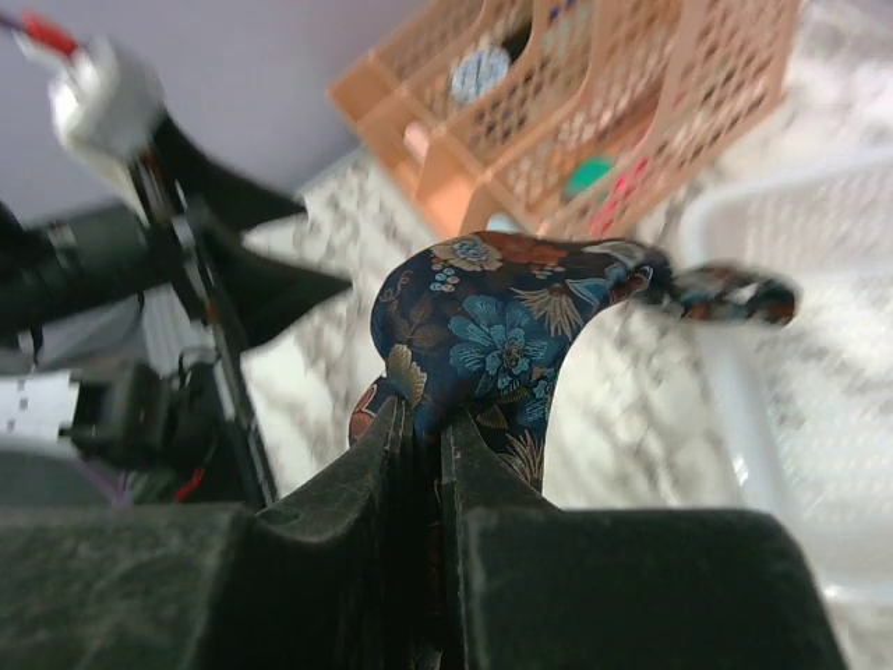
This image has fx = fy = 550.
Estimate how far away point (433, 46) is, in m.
0.624
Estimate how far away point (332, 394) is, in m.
0.555
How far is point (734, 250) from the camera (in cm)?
40.6
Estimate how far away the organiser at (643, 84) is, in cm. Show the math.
Physical size ≈ 41.3 cm
Edges: (346, 119), (761, 119)
Size in the image = 761 - 346 = 415 px
Distance from the camera = focal length · physical size / size in the image = 550 · 41.3 / 415 = 54.7 cm
